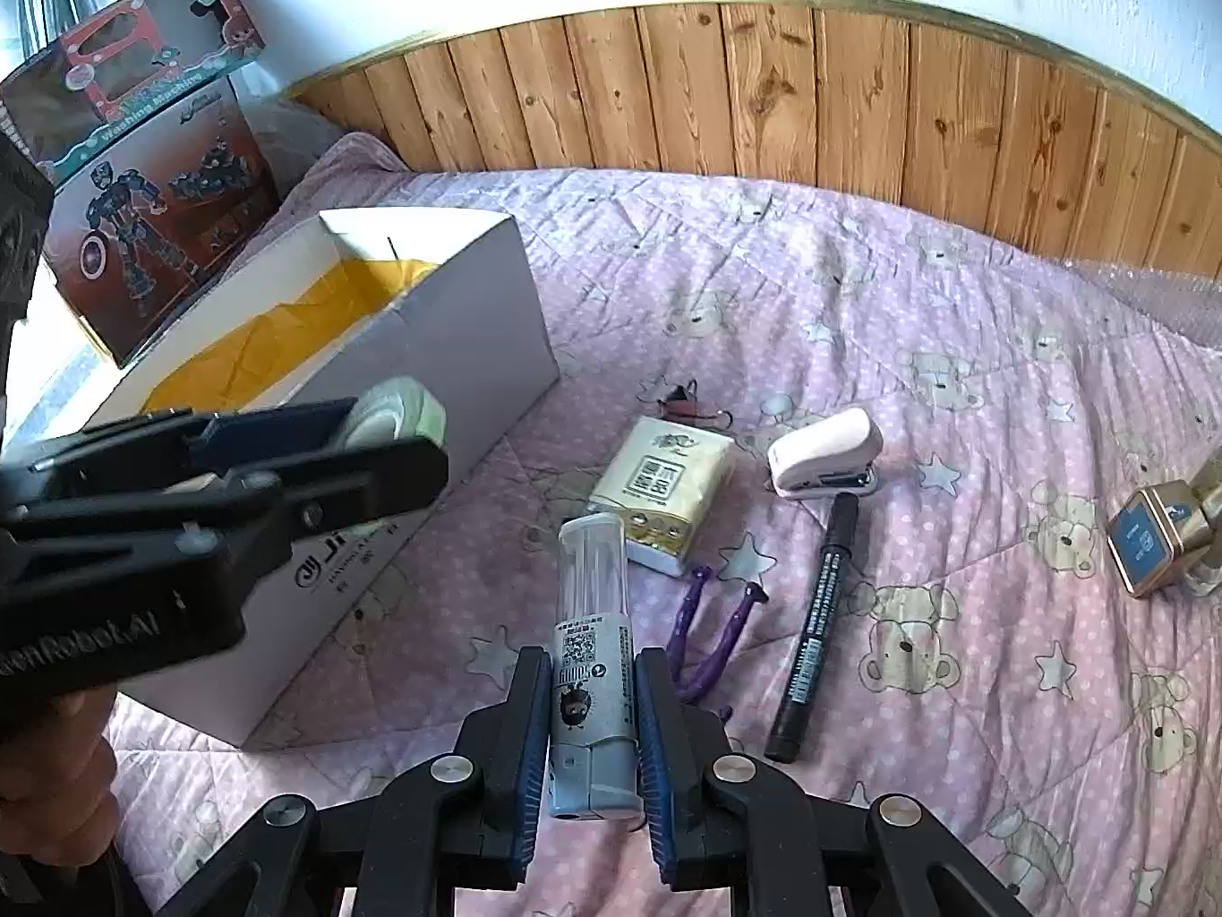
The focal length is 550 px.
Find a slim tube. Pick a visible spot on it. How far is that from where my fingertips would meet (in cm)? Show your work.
Where the fingertips would meet: at (594, 672), depth ≈ 12.9 cm
Slim tube: at (591, 631), depth ≈ 12.2 cm
Ahead = object depth − fingertip depth = 12.2 − 12.9 = -0.7 cm
Right of the fingertips ≈ -0.1 cm
Down from the fingertips ≈ -1.2 cm
Distance = √(ahead² + right² + down²) = √((-0.7)² + (-0.1)² + (-1.2)²) = 1.4 cm
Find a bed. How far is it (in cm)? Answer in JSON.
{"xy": [993, 721], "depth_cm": 18.3}
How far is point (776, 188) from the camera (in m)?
0.461
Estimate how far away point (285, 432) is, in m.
0.148
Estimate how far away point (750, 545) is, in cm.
25.9
